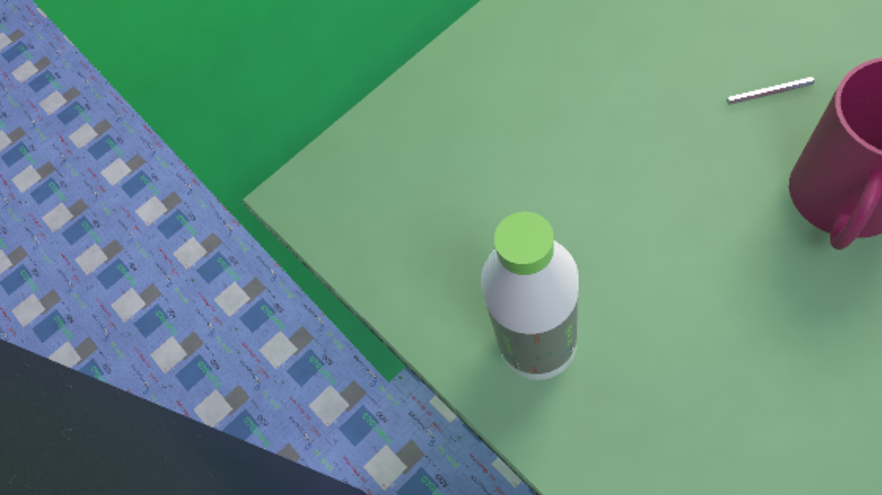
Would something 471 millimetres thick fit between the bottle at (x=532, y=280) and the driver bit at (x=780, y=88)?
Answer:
no
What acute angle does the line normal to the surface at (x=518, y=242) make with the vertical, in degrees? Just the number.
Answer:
0
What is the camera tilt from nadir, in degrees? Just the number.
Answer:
30
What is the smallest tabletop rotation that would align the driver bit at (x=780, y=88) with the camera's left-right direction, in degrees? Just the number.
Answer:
10
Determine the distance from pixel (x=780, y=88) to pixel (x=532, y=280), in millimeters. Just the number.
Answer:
333
